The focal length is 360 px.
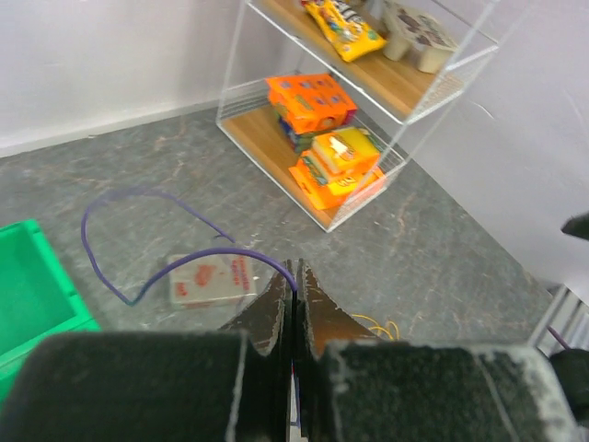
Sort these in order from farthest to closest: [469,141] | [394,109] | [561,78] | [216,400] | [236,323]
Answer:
[469,141]
[561,78]
[394,109]
[236,323]
[216,400]

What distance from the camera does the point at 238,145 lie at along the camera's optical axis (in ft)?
2.21

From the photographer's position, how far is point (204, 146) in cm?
65.1

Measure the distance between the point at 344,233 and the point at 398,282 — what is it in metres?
0.12

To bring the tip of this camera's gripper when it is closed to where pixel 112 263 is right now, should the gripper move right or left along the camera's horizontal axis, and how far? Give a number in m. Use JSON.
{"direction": "left", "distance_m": 0.248}

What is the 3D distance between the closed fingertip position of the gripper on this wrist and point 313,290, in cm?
4.2

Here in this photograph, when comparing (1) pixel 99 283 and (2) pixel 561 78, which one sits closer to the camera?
(1) pixel 99 283

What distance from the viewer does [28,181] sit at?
507 mm

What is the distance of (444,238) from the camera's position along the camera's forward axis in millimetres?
715

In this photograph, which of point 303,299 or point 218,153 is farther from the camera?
point 218,153

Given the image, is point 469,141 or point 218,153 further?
point 469,141

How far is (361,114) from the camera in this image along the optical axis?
88.0cm

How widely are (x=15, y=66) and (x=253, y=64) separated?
0.41 m

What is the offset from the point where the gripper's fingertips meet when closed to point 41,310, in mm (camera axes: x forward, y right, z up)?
(269, -300, -85)

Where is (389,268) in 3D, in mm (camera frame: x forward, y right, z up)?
(626, 155, -81)

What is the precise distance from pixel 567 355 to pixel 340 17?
1.789 feet

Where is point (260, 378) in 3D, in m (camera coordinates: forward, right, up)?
(0.047, -0.005, -0.020)

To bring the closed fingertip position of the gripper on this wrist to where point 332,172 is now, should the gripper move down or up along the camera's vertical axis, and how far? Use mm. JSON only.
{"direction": "up", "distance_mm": 102}

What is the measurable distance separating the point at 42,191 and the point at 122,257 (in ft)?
0.50

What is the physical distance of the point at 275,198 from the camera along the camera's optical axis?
2.081 ft

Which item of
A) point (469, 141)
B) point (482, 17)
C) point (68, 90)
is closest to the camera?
point (482, 17)

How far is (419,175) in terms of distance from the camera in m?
0.81

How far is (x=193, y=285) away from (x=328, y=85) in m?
0.44

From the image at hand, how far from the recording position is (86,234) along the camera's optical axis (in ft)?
1.61

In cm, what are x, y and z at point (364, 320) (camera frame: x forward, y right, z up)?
(55.1, 9.9, -15.1)

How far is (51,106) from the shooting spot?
1.776 feet

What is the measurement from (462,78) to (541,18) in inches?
8.05
